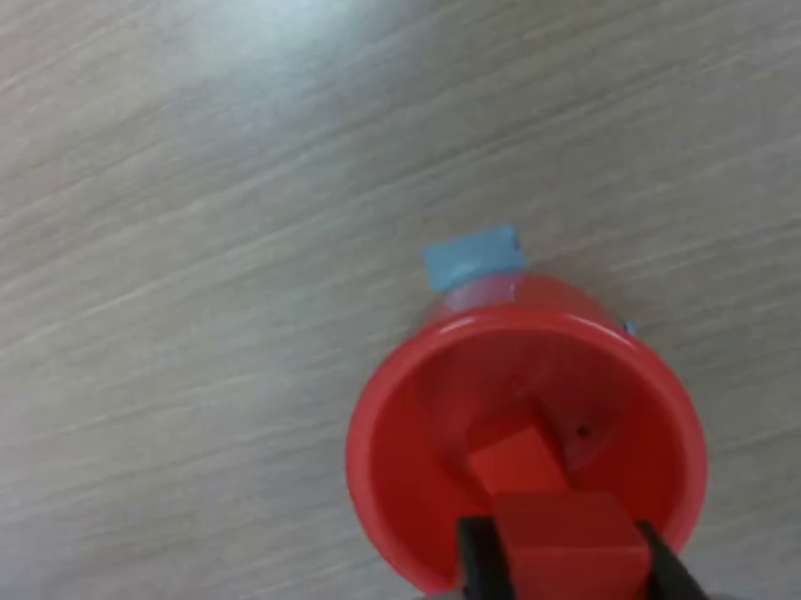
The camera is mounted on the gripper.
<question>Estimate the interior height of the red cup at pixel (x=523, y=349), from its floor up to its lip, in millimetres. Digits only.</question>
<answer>73</answer>
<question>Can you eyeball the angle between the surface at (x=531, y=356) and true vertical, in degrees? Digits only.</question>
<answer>85</answer>
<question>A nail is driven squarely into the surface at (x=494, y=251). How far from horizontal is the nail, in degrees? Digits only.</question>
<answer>89</answer>
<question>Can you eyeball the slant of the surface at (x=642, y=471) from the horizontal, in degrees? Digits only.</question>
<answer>89</answer>
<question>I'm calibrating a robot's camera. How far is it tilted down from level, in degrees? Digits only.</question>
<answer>72</answer>
